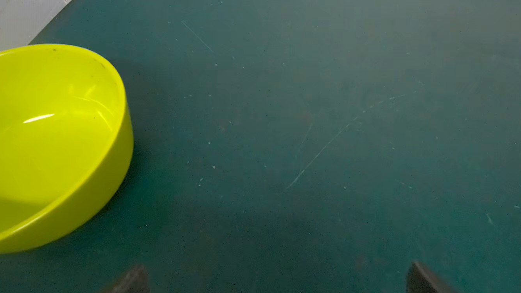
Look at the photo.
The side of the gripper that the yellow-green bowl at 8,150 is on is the left.
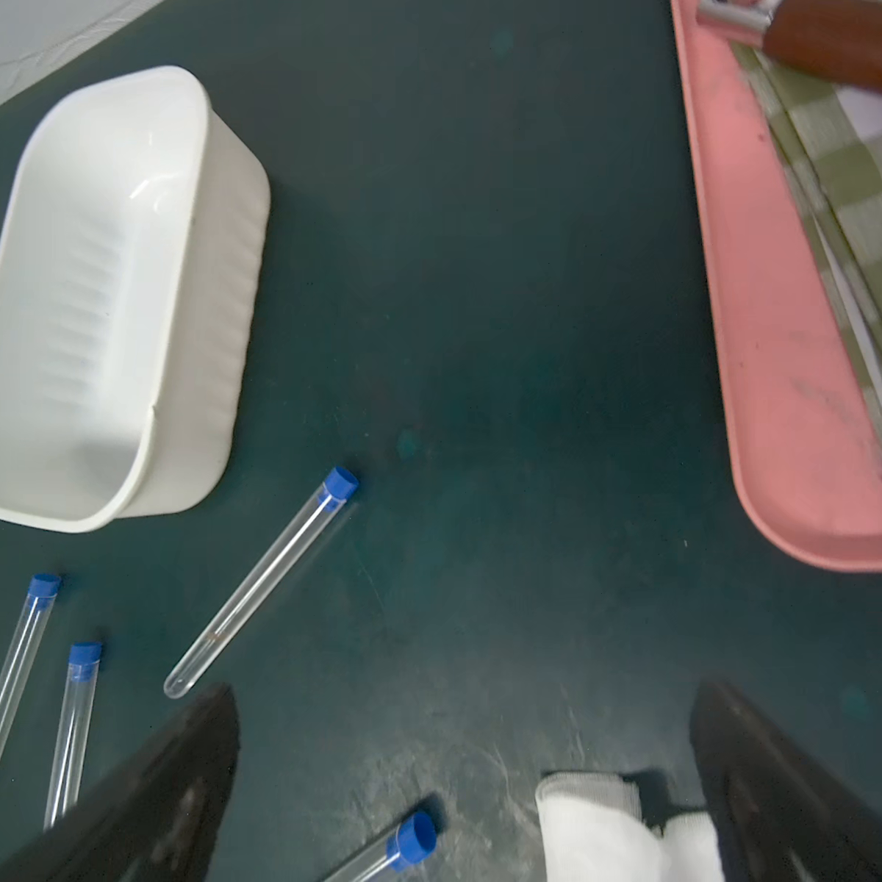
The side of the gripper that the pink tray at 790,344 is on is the right.
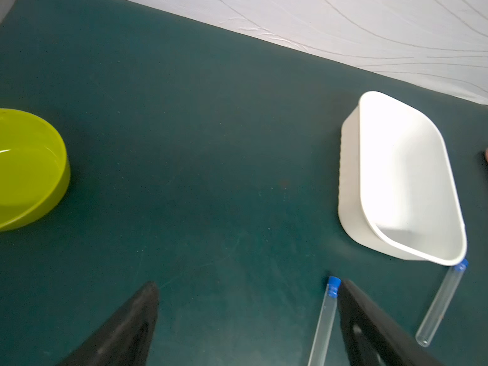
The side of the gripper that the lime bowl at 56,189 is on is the left.
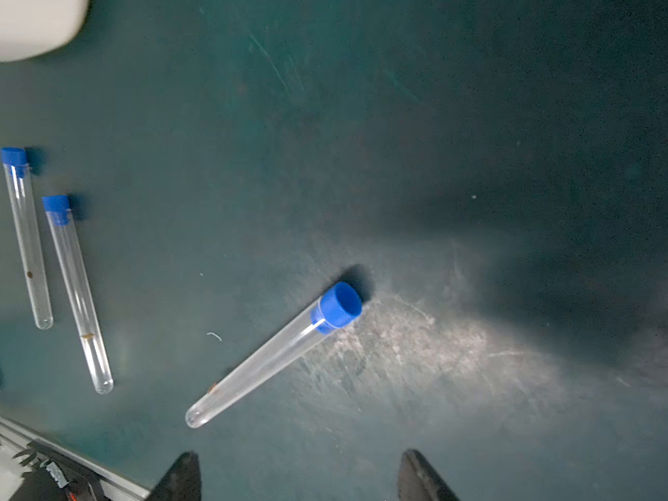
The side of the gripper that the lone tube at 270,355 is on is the left.
